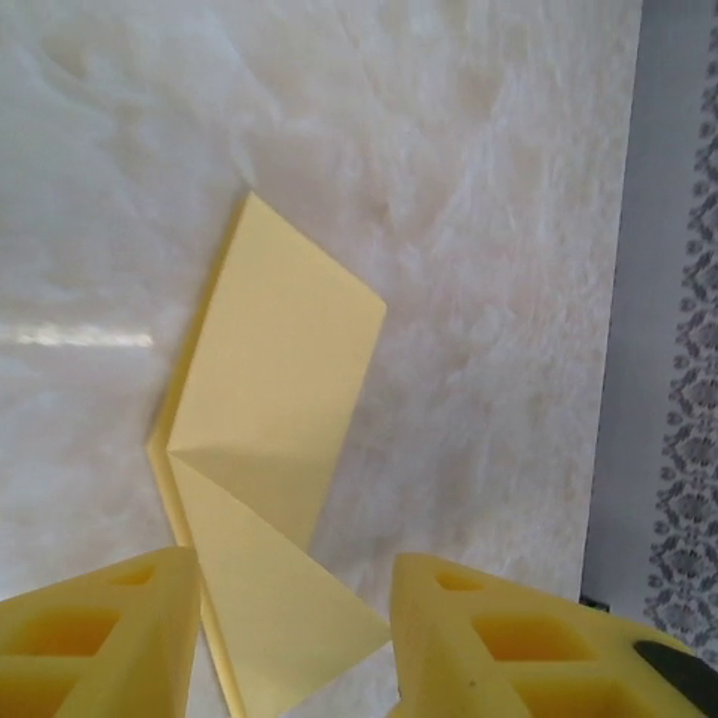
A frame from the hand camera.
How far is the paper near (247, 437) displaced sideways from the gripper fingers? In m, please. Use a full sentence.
To line the gripper up with the paper near (247, 437), it needs to move 0.019 m to the left.
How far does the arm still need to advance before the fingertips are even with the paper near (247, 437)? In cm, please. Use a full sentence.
The gripper's remaining advance to be level with the paper near (247, 437) is 12.1 cm.
